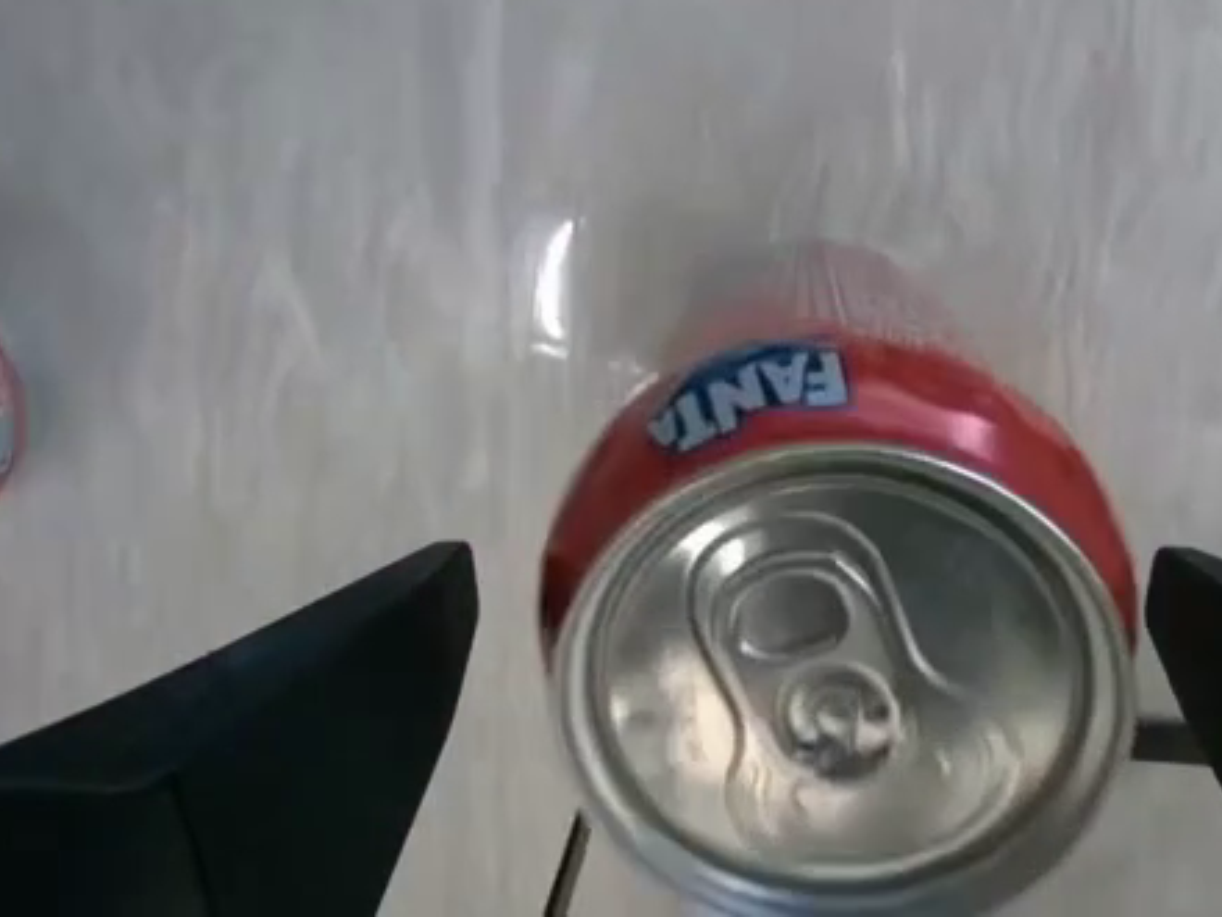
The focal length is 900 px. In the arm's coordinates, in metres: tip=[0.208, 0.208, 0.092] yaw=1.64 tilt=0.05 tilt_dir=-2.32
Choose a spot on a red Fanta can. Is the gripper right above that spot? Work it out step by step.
Red Fanta can: pixel (837, 643)
Going straight down, the gripper lands at: (815, 583)
Offset right in the image ~ 0.001 m
Offset up in the image ~ 0.002 m
Image right, in the arm's axes = (cos(yaw), sin(yaw)) = (cos(1.64), sin(1.64)) = (-0.069, 0.998)
Image up, in the arm's axes = (-sin(yaw), cos(yaw)) = (-0.998, -0.069)
Move = offset right * image right + offset up * image up = 0.001 * (-0.069, 0.998) + 0.002 * (-0.998, -0.069) = (-0.002, 0.001) m
Target = tip + move = (0.208, 0.208) + (-0.002, 0.001) = (0.206, 0.209) m
Distance to move = sqrt((-0.002)**2 + 0.001**2) = 0.002 m
Lined up (within 0.02 m)? 0.002 < 0.02, so yes
